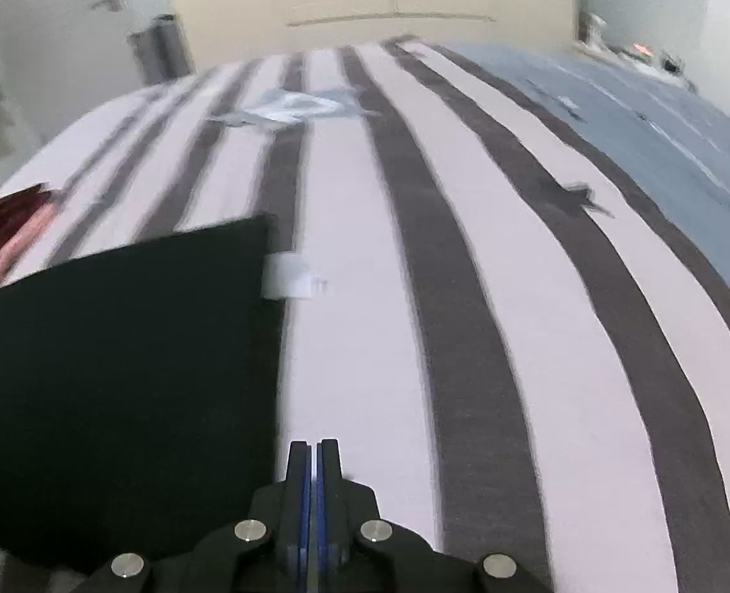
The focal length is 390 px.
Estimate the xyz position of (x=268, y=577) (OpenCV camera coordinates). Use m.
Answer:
(-0.017, 0.054, 0.061)

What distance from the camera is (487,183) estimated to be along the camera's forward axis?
290mm

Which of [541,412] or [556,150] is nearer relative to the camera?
[541,412]

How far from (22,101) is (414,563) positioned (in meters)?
2.712

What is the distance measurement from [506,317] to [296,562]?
158mm

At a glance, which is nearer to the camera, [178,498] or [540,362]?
[178,498]

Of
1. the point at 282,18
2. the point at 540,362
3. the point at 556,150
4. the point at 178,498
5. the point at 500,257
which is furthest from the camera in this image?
the point at 282,18

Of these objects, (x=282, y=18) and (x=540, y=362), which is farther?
(x=282, y=18)

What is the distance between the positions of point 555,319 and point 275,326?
144 millimetres

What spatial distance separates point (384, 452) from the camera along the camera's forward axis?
14.6 cm

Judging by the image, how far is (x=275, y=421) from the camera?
0.155 m

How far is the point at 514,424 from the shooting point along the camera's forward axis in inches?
5.86

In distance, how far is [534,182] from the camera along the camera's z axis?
293 mm

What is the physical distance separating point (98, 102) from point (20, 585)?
235.5 centimetres

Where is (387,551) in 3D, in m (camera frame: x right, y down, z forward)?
(0.006, 0.050, 0.067)

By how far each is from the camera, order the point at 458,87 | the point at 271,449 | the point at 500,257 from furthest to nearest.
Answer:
the point at 458,87 → the point at 500,257 → the point at 271,449

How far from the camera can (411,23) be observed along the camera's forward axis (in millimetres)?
1218

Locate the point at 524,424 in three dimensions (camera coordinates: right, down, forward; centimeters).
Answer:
(6.7, 5.0, 14.8)

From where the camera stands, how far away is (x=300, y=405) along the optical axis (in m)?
0.164

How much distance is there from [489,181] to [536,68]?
0.563 m

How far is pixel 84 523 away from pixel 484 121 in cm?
46.8

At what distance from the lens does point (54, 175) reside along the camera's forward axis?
1.528 ft

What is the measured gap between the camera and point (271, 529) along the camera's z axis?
0.240 ft
